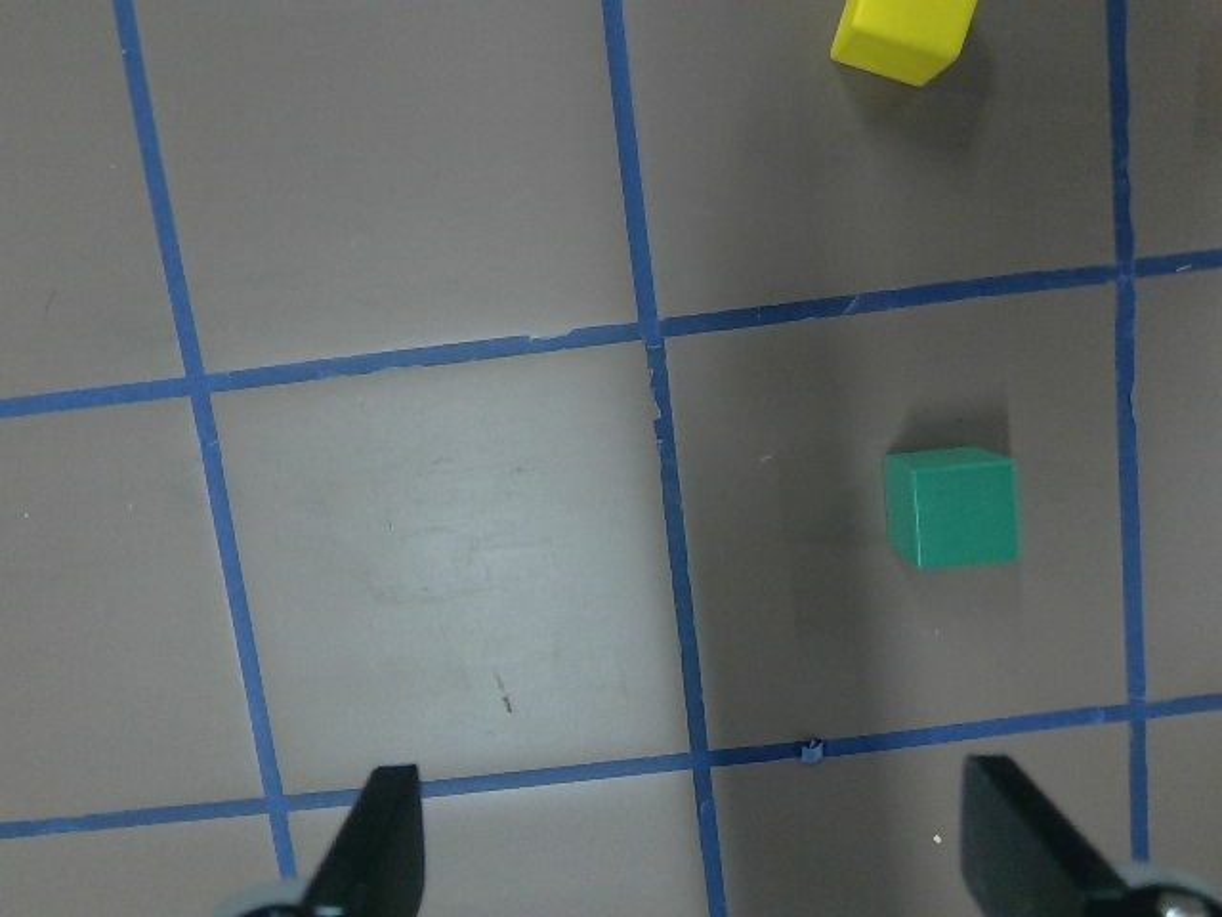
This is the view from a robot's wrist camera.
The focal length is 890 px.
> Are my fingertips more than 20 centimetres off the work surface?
yes
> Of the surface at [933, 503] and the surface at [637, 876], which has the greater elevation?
the surface at [933, 503]
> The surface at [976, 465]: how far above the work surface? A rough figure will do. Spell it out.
five centimetres
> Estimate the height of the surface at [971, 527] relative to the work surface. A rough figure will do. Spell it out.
five centimetres
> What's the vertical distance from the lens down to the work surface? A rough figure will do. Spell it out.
forty-six centimetres
